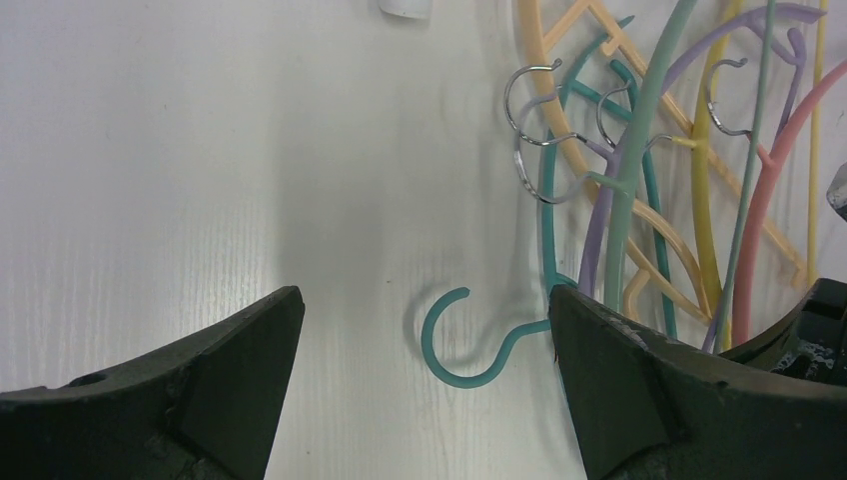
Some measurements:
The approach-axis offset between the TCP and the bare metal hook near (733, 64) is 9.1 in.
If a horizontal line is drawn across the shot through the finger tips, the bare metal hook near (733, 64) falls above it.
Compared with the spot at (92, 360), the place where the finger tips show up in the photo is higher.
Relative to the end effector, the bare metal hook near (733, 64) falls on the right.
